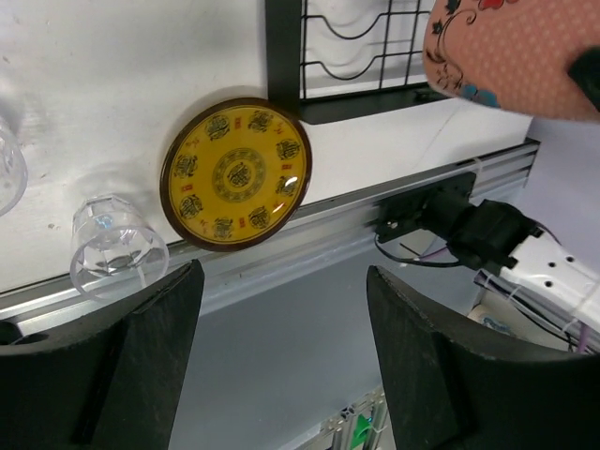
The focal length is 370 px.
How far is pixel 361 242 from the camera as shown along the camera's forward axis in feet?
1.665

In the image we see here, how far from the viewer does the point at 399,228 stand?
52.6 cm

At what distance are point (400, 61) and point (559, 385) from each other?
37.8 cm

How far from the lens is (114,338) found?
3.13 inches

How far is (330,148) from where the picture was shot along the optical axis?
1.311 ft

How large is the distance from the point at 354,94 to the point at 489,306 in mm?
743

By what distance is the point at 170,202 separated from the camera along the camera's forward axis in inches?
12.42

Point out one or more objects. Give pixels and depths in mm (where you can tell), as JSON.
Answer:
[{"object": "glass", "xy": [117, 246]}, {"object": "plate", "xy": [236, 172], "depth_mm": 346}]

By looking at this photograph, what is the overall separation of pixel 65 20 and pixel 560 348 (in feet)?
2.979

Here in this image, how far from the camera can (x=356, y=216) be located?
47.7 centimetres

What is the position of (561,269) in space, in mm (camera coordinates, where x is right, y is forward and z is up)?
(287, 397, -46)

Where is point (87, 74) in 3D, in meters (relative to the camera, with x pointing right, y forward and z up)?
(-0.144, 0.248, 0.105)

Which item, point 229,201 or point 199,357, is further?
point 199,357

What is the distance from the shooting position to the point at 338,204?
0.450 metres

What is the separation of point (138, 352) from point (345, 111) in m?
0.275

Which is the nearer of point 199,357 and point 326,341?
point 199,357

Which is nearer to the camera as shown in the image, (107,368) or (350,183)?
(107,368)

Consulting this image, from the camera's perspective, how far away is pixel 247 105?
1.022 ft
